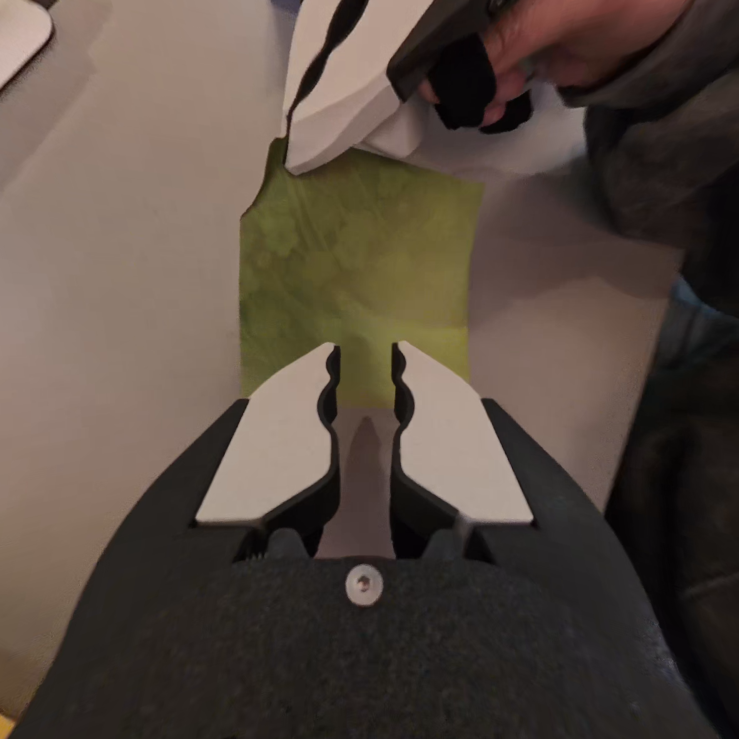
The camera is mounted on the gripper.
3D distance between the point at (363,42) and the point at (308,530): 158 mm
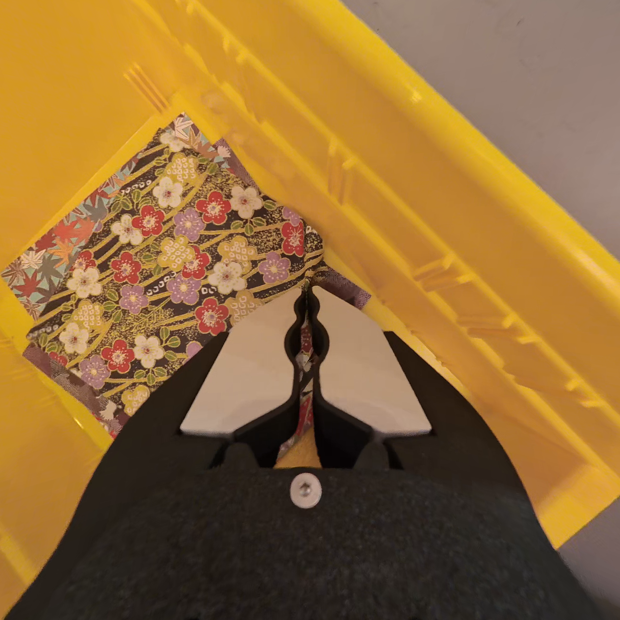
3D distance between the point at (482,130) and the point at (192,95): 160 mm
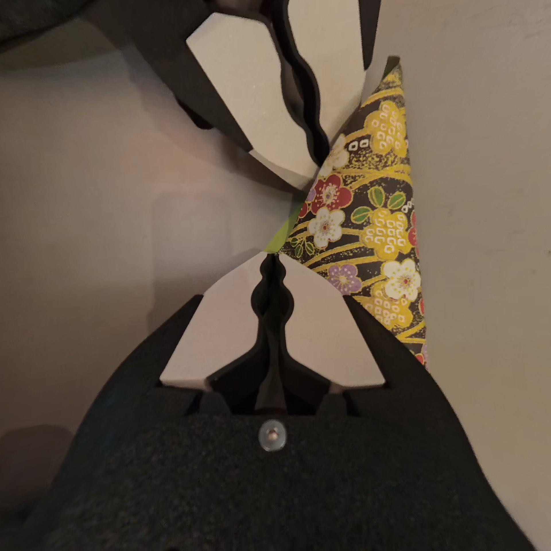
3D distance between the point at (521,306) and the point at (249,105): 188 mm
